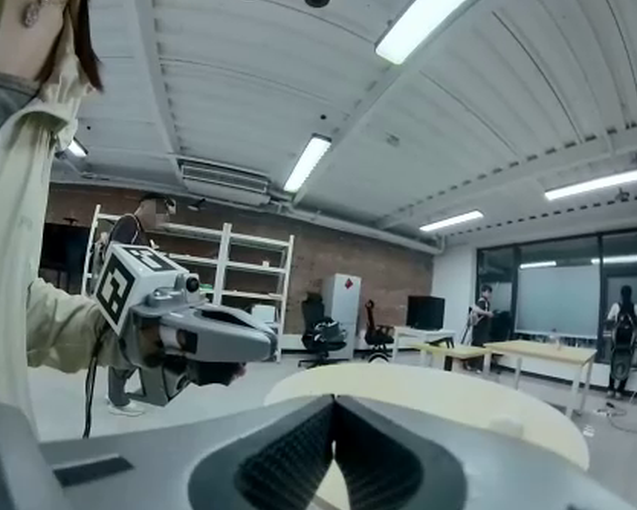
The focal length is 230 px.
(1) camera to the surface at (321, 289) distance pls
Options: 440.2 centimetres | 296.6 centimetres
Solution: 440.2 centimetres
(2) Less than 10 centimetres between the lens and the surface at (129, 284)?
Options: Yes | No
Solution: No
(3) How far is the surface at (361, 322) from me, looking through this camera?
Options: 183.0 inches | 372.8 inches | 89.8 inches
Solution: 183.0 inches
